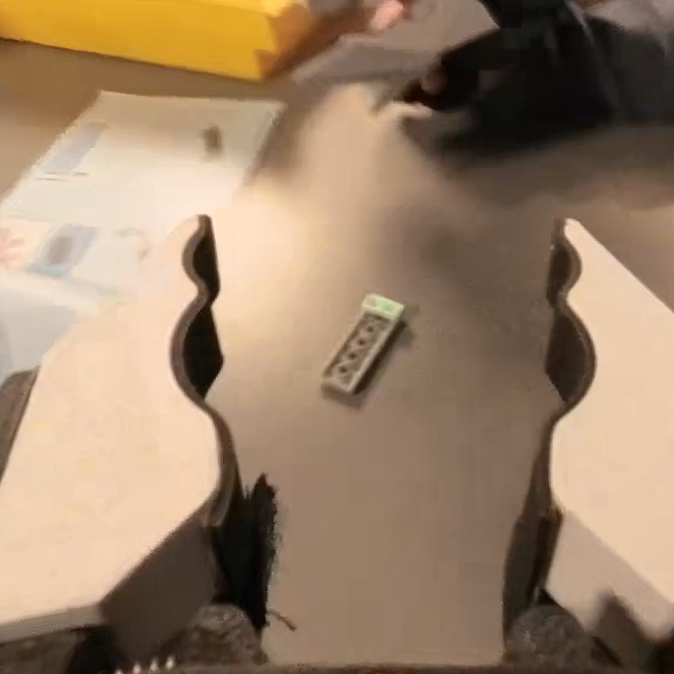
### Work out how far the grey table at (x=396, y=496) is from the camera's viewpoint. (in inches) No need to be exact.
9 in

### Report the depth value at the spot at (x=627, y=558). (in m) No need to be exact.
0.07 m

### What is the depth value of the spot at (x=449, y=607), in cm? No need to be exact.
21 cm

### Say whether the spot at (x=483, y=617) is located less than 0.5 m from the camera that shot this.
yes

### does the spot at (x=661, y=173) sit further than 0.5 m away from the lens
no

